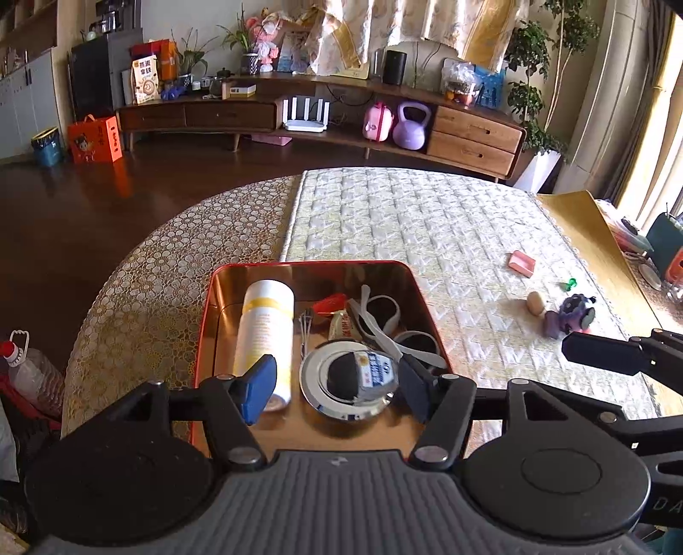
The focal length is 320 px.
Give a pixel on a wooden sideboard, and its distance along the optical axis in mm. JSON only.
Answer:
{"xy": [324, 110], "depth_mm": 1637}

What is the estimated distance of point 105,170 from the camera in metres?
1.567

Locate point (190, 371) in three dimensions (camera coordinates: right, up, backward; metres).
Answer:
(-0.135, -0.079, -0.264)

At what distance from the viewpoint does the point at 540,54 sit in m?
1.098

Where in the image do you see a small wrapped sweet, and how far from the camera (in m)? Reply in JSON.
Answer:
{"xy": [340, 326], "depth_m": 0.286}

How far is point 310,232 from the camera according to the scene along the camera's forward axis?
1.392 feet

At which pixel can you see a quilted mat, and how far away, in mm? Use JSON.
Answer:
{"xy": [427, 226], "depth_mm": 467}

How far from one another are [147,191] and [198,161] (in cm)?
37.8

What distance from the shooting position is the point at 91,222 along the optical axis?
3.916 ft

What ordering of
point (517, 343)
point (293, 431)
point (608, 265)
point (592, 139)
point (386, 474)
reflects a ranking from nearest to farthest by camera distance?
point (386, 474), point (293, 431), point (517, 343), point (608, 265), point (592, 139)

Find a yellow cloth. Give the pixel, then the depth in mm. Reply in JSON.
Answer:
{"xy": [589, 229], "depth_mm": 556}

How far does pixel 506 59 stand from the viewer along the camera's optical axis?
49.40 inches

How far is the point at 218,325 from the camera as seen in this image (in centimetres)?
28.3

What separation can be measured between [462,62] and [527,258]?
1586 mm

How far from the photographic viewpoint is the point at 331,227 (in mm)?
437

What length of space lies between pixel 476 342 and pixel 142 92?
2.253 meters

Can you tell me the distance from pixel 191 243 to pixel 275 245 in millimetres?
113

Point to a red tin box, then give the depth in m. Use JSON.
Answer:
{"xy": [205, 324], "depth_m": 0.232}

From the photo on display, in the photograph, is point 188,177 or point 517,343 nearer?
point 517,343

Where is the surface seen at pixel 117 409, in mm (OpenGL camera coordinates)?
(-66, -37, -74)

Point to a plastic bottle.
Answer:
[30,371]

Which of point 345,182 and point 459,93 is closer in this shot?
point 345,182

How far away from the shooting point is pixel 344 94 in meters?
1.712
